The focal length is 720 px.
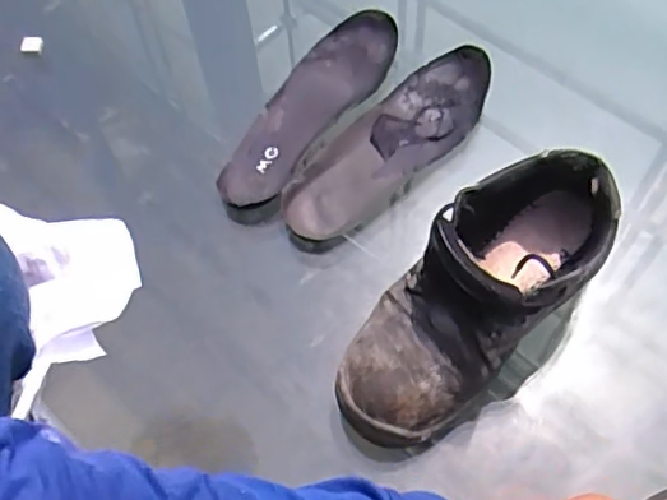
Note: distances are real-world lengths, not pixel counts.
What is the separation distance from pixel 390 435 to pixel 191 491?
0.753ft

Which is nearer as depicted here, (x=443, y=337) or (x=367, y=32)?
(x=443, y=337)

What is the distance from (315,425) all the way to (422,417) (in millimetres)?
100

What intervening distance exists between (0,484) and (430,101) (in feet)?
1.793

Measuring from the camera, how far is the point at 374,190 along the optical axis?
66.5cm

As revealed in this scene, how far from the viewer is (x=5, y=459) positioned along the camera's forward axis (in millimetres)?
271

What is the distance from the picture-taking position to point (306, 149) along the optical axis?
2.227 feet

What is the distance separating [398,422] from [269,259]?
0.219m

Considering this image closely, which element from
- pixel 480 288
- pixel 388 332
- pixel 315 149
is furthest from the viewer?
pixel 315 149

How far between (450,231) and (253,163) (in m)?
0.248

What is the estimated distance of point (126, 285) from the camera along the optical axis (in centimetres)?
38.8

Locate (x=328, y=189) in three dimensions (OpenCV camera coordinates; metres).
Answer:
(-0.004, -0.056, 0.666)

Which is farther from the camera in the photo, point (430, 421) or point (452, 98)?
point (452, 98)

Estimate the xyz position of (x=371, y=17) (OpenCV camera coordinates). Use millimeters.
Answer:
(40, -241, 742)

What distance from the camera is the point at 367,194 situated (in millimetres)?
664

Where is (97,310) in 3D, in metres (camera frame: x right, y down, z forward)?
(-0.120, 0.031, 0.374)

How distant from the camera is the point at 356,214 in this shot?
2.165 feet

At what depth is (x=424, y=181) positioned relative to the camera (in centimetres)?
66.4

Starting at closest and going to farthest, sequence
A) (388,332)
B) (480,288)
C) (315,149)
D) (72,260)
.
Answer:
(72,260) → (480,288) → (388,332) → (315,149)

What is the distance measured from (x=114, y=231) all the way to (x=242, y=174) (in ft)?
0.929

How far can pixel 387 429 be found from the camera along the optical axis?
50.7 centimetres

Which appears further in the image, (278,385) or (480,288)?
(278,385)

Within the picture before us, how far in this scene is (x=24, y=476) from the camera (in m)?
0.270
